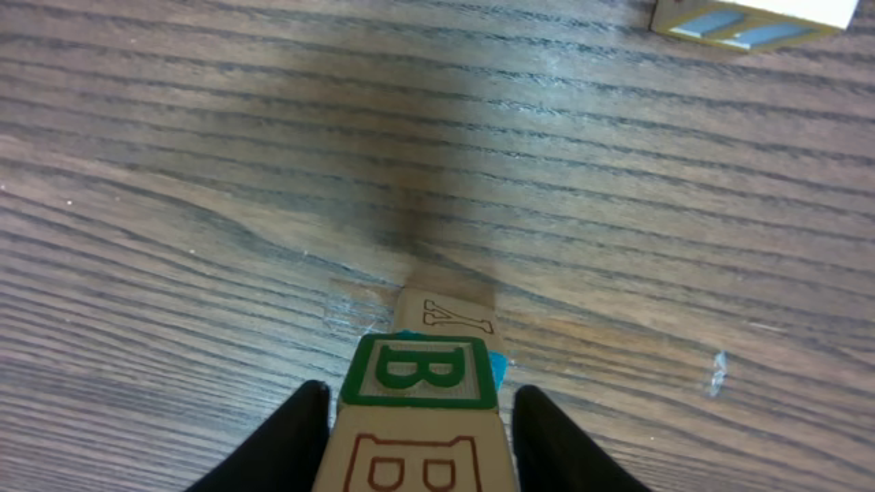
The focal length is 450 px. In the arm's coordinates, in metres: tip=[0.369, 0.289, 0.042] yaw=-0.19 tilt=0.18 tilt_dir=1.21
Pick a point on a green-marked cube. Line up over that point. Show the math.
Green-marked cube: at (412, 369)
Going straight down, the gripper lands at: (429, 318)
Gap right in the picture ≈ -0.004 m
Gap up in the picture ≈ 0.011 m (measured in the arm's xy plane; from this camera angle, the point appears below the landing spot)
Picture right, in the arm's axes = (cos(yaw), sin(yaw)) = (cos(-0.19), sin(-0.19)) = (0.982, -0.189)
Picture up, in the arm's axes = (-sin(yaw), cos(yaw)) = (0.189, 0.982)
Move = gap right · picture right + gap up · picture up = -0.004 · (0.982, -0.189) + 0.011 · (0.189, 0.982) = (-0.002, 0.012) m
Target = tip + move = (0.369, 0.289) + (-0.002, 0.012) = (0.367, 0.301) m
Distance to move = √((-0.002)² + 0.012²) = 0.012 m
Already lined up (within 0.02 m)? 0.012 < 0.02, so yes
